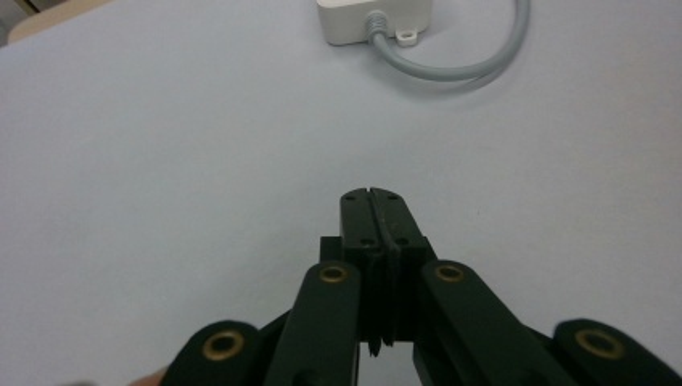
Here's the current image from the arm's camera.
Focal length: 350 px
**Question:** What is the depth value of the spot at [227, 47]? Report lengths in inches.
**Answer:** 10.0 in

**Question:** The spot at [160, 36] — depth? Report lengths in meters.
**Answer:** 0.276 m

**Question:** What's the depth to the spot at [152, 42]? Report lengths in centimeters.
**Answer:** 27.2 cm

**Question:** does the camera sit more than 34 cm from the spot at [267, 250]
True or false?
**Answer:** false

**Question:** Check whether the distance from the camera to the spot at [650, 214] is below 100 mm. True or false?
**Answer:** false

